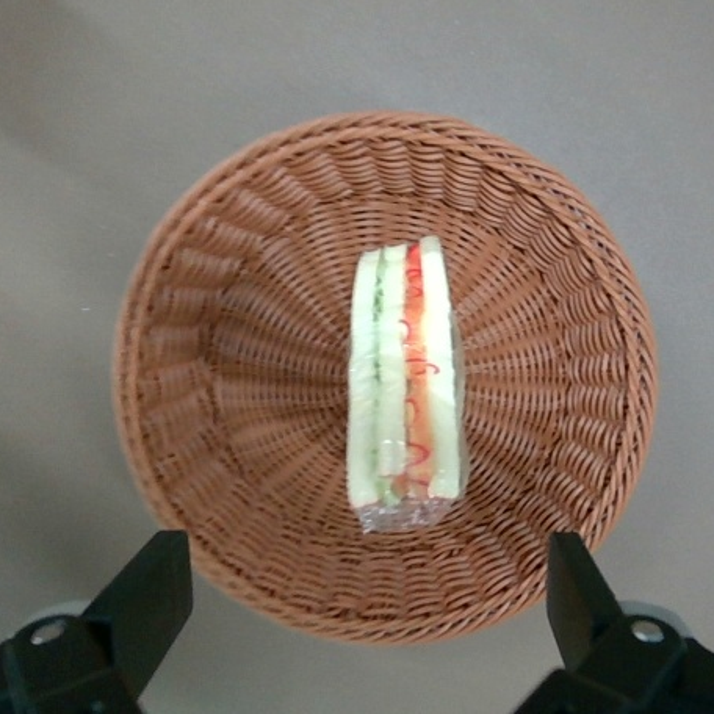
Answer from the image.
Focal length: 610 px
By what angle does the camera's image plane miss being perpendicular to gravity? 11 deg
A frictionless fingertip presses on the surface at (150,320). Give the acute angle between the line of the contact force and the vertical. 60 deg
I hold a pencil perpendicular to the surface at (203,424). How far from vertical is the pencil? 51 deg
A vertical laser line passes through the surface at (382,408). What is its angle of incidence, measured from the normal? 44 deg
